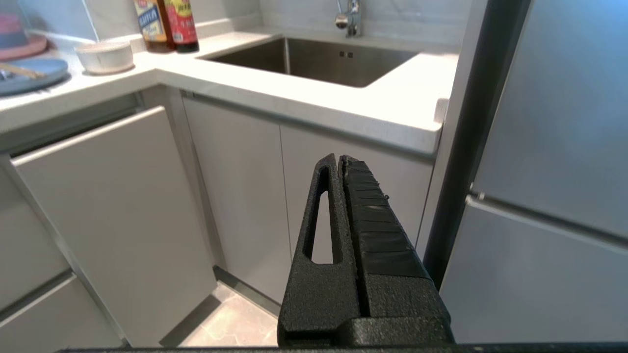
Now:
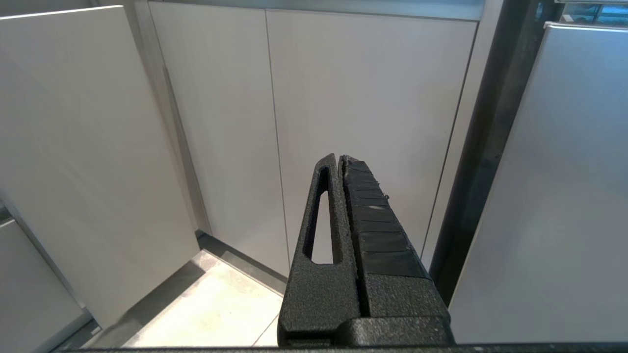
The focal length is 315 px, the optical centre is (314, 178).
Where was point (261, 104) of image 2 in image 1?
[273, 183]
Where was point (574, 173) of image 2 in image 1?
[489, 280]
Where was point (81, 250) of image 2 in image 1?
[127, 297]
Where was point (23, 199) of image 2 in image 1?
[89, 263]
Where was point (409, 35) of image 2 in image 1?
[385, 160]
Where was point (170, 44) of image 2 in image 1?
[199, 129]
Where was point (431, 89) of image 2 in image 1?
[402, 195]
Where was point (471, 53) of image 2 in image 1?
[429, 177]
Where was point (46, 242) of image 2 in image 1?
[102, 294]
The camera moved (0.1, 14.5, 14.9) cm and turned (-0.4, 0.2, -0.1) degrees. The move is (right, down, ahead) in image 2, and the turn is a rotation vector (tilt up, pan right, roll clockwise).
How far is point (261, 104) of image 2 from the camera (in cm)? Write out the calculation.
In image 1: (273, 183)
Lens distortion: small
Corrected for the turn = (273, 183) rotated by (0.4, -0.2, 0.1) degrees = (272, 181)
Parallax in y = 181 - 104 = 77 px
Pixels from centre = 181 - 178 = 3 px
Depth = (focal length · move down - pixels from centre · move ahead) / parallax = (315 · 14.5 - 3 · 14.9) / 77 = (4567.5 - 44.7) / 77 = 4522.8 / 77 = 58.7 cm
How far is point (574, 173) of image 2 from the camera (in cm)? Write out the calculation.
In image 1: (489, 280)
Lens distortion: small
Corrected for the turn = (489, 280) rotated by (0.4, -0.2, 0.1) degrees = (487, 278)
Parallax in y = 278 - 173 = 105 px
Pixels from centre = 278 - 178 = 100 px
Depth = (focal length · move down - pixels from centre · move ahead) / parallax = (315 · 14.5 - 100 · 14.9) / 105 = (4567.5 - 1490) / 105 = 3077.5 / 105 = 29.3 cm
